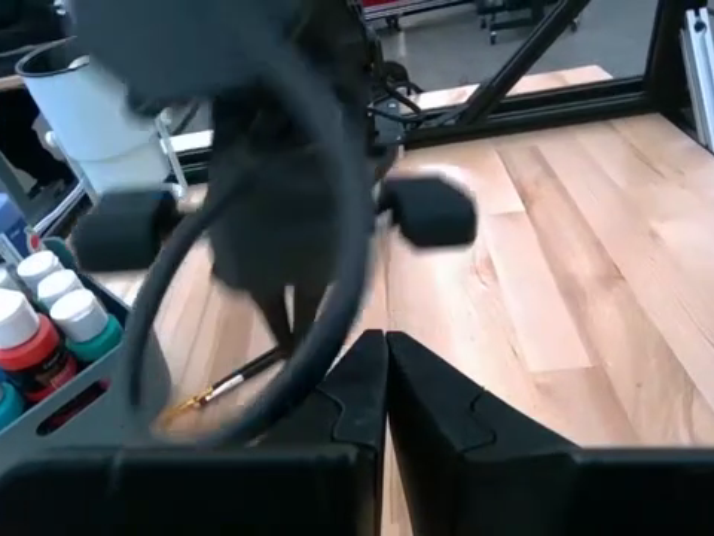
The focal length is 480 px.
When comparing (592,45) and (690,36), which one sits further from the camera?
(592,45)

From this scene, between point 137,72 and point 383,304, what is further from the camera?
point 383,304

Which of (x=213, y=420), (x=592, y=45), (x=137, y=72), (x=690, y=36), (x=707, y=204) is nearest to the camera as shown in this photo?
(x=137, y=72)

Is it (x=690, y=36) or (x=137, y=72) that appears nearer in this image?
(x=137, y=72)

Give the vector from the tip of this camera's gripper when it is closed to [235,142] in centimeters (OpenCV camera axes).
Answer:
(-5.4, -6.9, 7.8)

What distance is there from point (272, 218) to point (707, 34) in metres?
0.562

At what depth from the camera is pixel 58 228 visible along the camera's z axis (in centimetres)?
57.1

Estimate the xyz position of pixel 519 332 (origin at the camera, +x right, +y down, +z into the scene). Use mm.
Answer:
(117, 47, 351)

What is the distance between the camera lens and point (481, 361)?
337 millimetres

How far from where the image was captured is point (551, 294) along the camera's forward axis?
1.234 feet

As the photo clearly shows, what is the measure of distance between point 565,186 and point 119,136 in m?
0.459

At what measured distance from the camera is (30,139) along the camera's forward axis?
251.8 centimetres

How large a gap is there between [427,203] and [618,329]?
19.8 centimetres

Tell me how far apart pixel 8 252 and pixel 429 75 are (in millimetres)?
3271

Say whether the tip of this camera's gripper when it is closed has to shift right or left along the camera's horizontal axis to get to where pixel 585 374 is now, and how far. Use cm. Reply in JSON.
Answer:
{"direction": "right", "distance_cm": 14.1}

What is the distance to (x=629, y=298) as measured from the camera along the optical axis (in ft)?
1.178

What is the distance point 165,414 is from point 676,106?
62.1cm

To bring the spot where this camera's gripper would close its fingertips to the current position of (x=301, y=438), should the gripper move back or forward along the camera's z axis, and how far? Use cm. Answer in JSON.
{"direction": "back", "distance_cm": 4.9}

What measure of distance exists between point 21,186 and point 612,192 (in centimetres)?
294.7

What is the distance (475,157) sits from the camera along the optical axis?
562 millimetres

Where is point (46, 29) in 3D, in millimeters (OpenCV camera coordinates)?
(-1318, -1014, 1992)

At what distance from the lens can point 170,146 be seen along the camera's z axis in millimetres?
560

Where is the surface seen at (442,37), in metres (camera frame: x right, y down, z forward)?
(0.677, -1.830, 3.851)

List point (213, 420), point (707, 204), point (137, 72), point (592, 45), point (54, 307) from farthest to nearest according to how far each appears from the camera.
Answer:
point (592, 45) > point (707, 204) > point (213, 420) > point (54, 307) > point (137, 72)

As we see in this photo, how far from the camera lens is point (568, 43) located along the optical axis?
330.3cm

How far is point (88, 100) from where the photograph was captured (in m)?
0.460

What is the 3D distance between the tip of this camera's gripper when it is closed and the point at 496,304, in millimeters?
286
